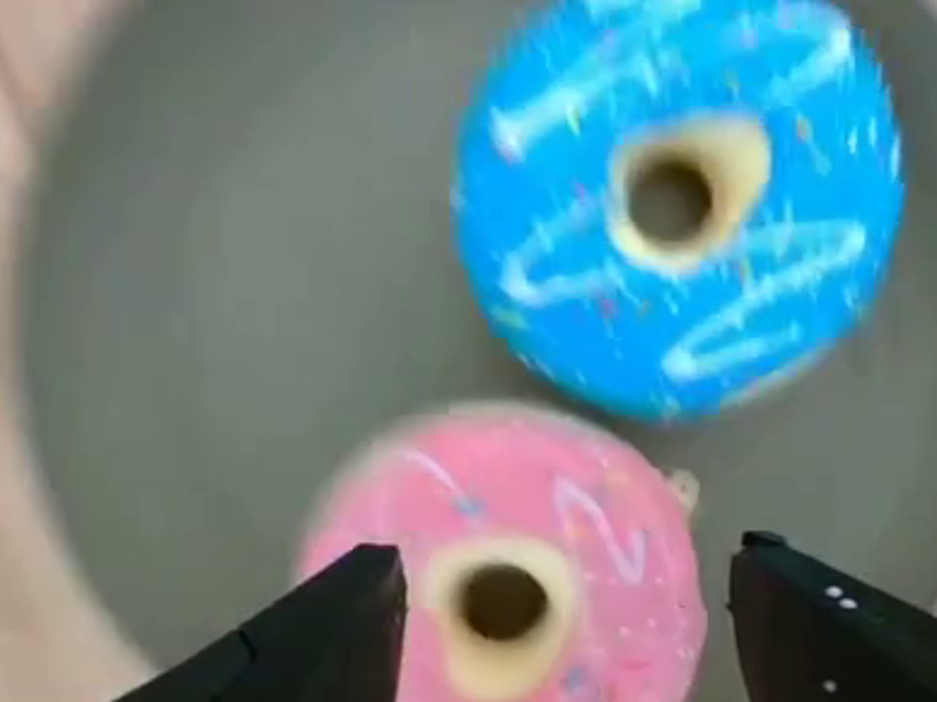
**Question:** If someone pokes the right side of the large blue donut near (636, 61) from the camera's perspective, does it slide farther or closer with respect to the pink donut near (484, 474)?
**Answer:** closer

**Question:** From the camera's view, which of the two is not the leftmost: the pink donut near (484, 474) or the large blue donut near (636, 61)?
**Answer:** the large blue donut

